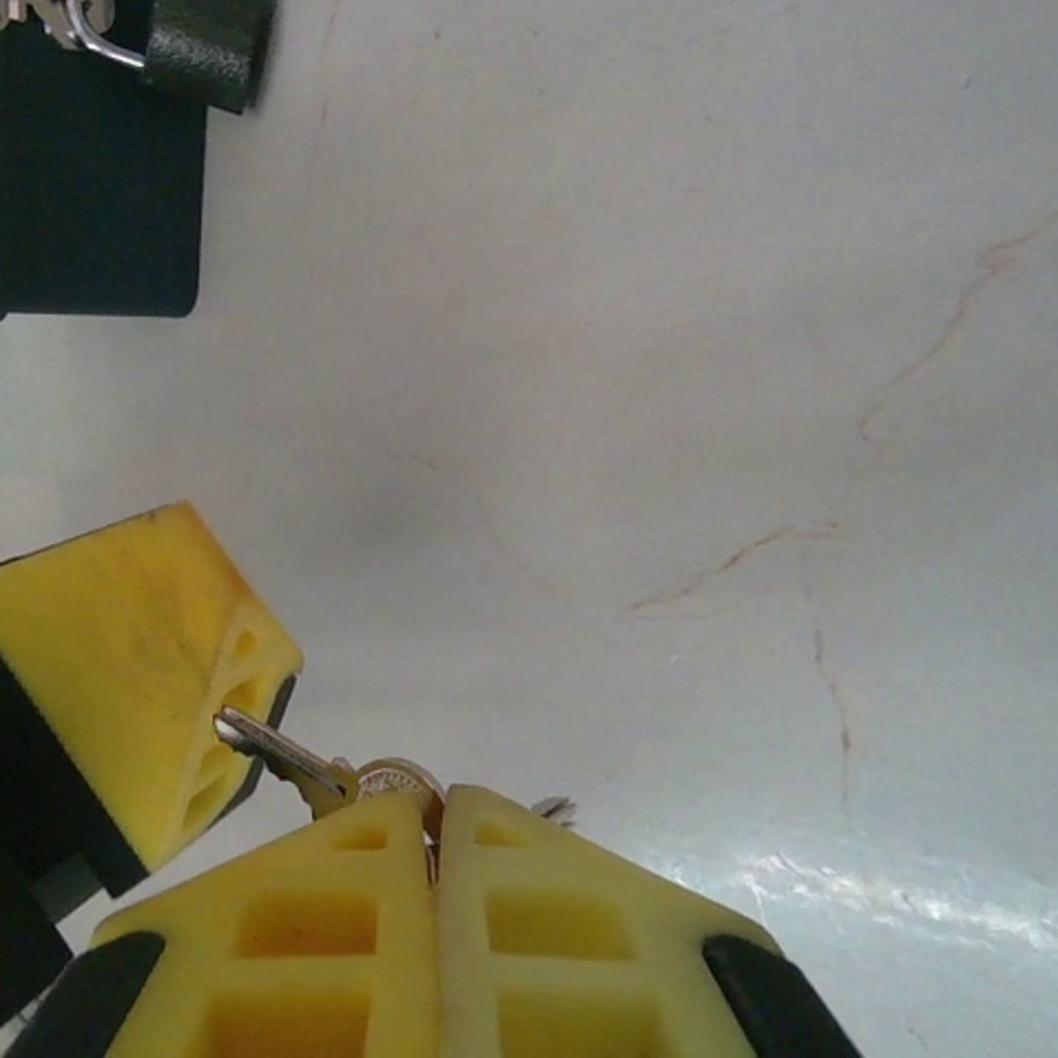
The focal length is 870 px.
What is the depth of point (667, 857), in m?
0.170
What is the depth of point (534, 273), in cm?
17.7
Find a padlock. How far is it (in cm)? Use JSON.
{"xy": [206, 56], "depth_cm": 23.0}
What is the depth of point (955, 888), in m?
0.130
